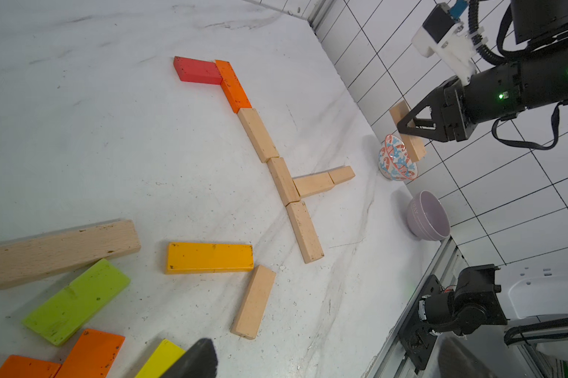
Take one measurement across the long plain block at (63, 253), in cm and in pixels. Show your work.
True size ≈ 3.1 cm
Opposite edges: (57, 233), (68, 271)
Apparent size = √((68 − 57)² + (271 − 233)²) = 40 px
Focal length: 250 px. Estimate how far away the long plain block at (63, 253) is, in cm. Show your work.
Distance = focal length × true size ÷ apparent size = 250 × 3.1 ÷ 40 = 19.4 cm
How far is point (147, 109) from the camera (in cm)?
31.3
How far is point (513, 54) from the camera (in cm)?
28.0
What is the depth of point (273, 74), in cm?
51.1
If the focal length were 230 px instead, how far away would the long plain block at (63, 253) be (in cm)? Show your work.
Distance = focal length × true size ÷ apparent size = 230 × 3.1 ÷ 40 = 17.8 cm
